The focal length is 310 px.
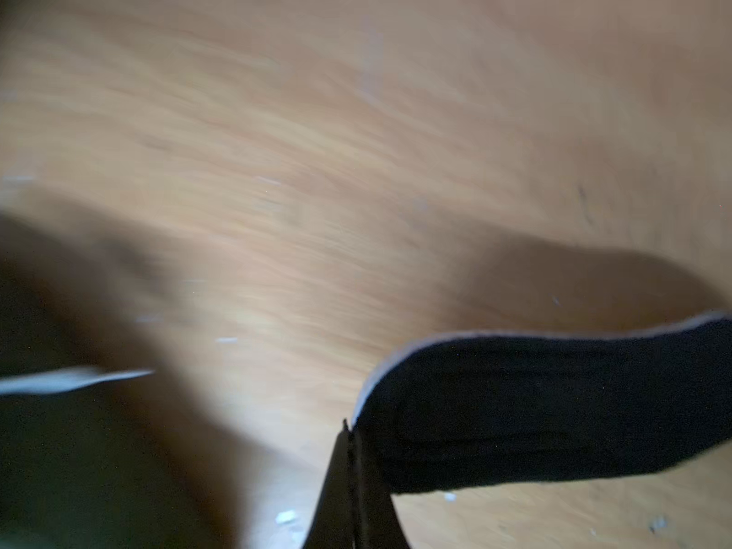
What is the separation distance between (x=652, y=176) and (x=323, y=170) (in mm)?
198

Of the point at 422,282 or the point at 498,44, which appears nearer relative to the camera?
the point at 422,282

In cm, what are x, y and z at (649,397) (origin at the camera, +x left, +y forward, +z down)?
(-14.6, 17.2, 5.9)

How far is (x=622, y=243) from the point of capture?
0.628 feet

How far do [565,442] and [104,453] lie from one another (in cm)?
23.3

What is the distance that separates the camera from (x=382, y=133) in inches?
7.51

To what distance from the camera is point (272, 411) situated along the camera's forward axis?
0.541 ft

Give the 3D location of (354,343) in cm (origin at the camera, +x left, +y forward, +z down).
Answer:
(0.7, 17.3, 3.6)

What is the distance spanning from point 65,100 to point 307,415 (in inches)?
9.28

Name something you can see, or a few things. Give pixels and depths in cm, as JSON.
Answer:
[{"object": "pale-edged black insole", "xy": [566, 404], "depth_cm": 16.7}]

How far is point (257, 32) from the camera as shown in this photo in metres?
0.194

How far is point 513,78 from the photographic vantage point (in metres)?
0.202

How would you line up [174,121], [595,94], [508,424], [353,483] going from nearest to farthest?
[353,483] → [508,424] → [174,121] → [595,94]

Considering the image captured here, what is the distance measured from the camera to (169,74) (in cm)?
18.6

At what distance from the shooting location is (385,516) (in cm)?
6.3

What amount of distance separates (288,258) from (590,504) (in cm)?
20.1

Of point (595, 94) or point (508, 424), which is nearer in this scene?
point (508, 424)

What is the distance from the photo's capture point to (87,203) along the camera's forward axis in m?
0.172
